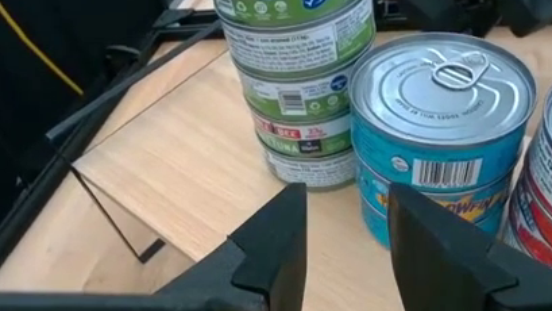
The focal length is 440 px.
[request] Can you tell how far pixel (x=309, y=14) is from the camera, in inches?
[reply] 7.9 inches
[request] Say how far pixel (x=309, y=14) is from pixel (x=536, y=19). Report lengths in inches.
[reply] 11.7 inches
[request] Please give distance of pixel (x=544, y=253) from pixel (x=136, y=15). Report lengths in inches.
[reply] 78.2 inches
